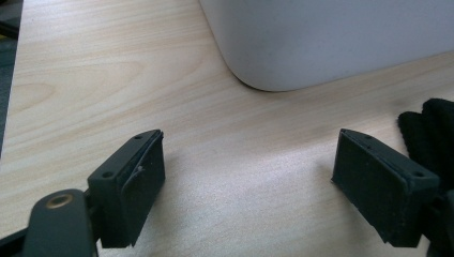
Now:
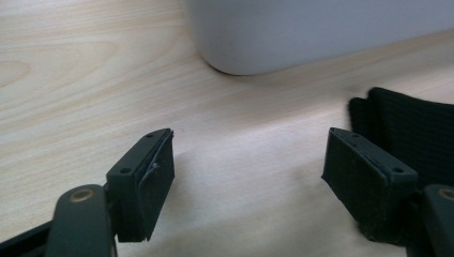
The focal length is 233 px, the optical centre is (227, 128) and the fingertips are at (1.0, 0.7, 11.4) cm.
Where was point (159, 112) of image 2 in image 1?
[188, 133]
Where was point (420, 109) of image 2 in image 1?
out of view
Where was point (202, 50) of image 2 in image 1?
[232, 65]
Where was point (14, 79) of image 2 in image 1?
[38, 101]
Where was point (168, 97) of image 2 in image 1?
[197, 116]
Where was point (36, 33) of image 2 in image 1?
[64, 56]
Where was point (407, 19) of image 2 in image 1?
out of view
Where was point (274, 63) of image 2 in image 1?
[313, 76]
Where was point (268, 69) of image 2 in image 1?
[306, 82]
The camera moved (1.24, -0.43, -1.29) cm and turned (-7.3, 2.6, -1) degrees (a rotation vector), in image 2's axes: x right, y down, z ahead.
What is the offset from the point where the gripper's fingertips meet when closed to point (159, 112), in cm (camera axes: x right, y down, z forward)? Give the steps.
Match in image 1: (188, 133)
Lens distortion: small
Corrected for the turn = (188, 133) rotated by (7.3, -2.6, 1) degrees = (177, 102)
Parallax in x = 177 - 159 = 18 px
Pixels from centre = 177 - 227 = -50 px
Depth = (focal length * move right - pixels from centre * move ahead) / parallax = (233 * 1.24 - (-50) * (-1.29)) / 18 = (288.92 - 64.5) / 18 = 224.42 / 18 = 12.5 cm
Right of the camera = (x - centre x) * depth / focal length = (159 - 227) * 12.5 / 233 = -3.6 cm
Down from the camera = (y - centre y) * depth / focal length = (112 - 128) * 12.5 / 233 = -0.9 cm
Offset = (right, down, depth) - fingertips = (-3.6, -0.9, 12.5) - (1.0, 0.7, 11.4) = (-4.6, -1.6, 1.1) cm
Between the fingers? maybe
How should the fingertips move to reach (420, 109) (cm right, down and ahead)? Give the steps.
Match in image 1: out of view, so can't triangulate
Depth by eye: about 12.1 cm
Right of the camera = (x - centre x) * depth / focal length = (420 - 227) * 12.1 / 233 = 10.0 cm
Down from the camera = (y - centre y) * depth / focal length = (109 - 128) * 12.1 / 233 = -1.0 cm
Offset = (right, down, depth) - fingertips = (10.0, -1.0, 12.1) - (1.0, 0.7, 11.4) = (9.0, -1.7, 0.7) cm
Between the fingers? no
